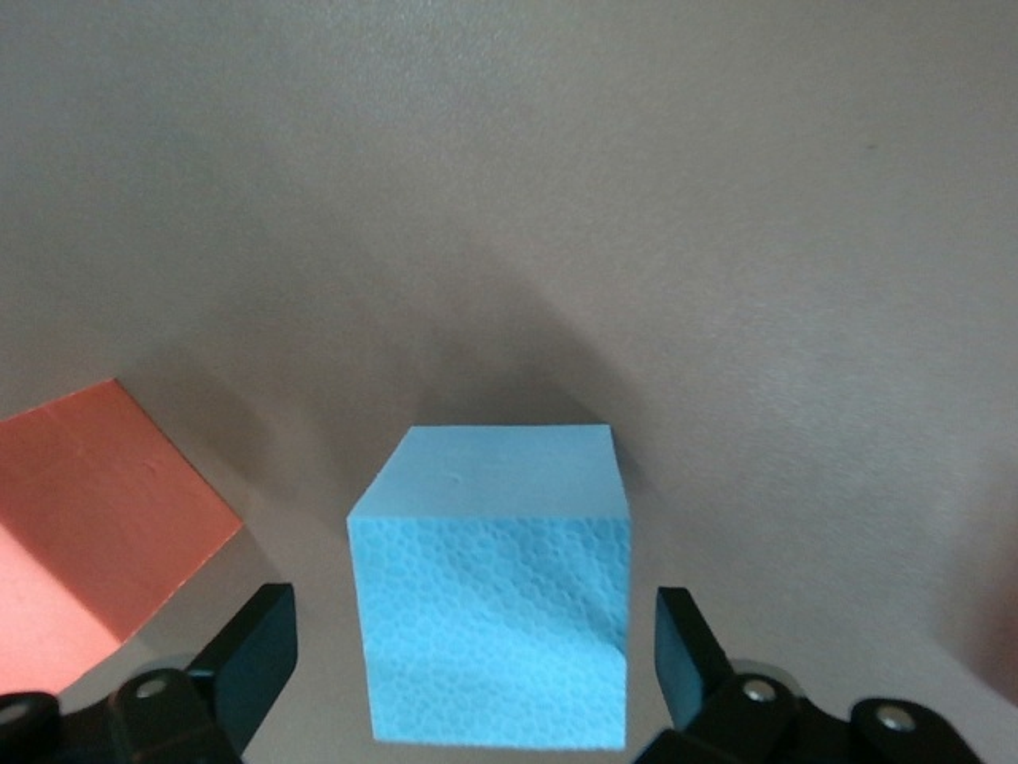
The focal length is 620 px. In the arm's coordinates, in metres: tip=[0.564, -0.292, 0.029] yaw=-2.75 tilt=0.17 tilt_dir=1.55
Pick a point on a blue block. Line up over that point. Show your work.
Blue block: pixel (493, 581)
Spot straight below the gripper: (475, 622)
Error right in the image ≈ 0.008 m
Error up in the image ≈ 0.028 m
Image right, in the arm's axes = (cos(yaw), sin(yaw)) = (cos(-2.75), sin(-2.75)) = (-0.924, -0.382)
Image up, in the arm's axes = (-sin(yaw), cos(yaw)) = (0.382, -0.924)
Move = error right × image right + error up × image up = 0.008 × (-0.924, -0.382) + 0.028 × (0.382, -0.924) = (0.003, -0.029) m
New position = tip + move = (0.564, -0.292) + (0.003, -0.029) = (0.567, -0.321) m
Distance to move = √(0.003² + (-0.029)²) = 0.029 m
Lined up before the move (within 0.02 m)? 0.029 ≥ 0.02, so no
